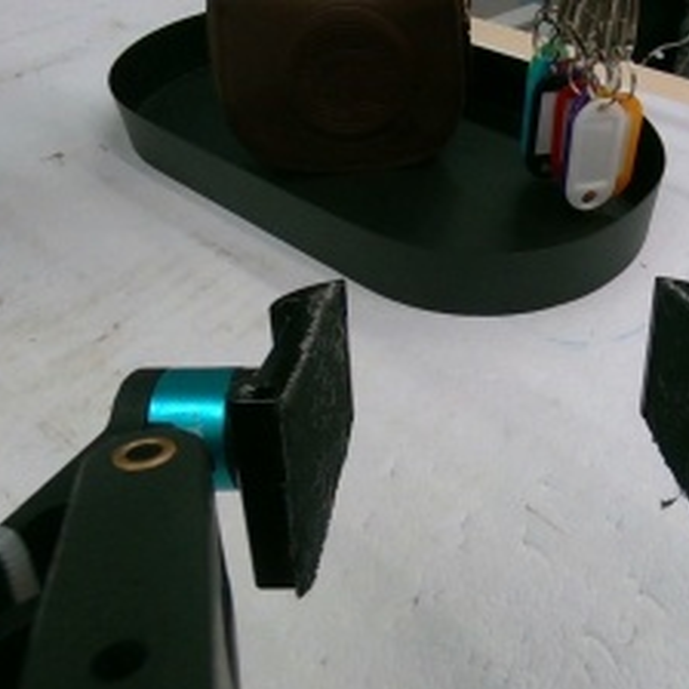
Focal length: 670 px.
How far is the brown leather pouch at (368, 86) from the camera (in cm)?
29.0
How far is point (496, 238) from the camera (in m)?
0.288
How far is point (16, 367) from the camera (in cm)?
24.0
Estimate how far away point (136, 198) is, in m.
0.313
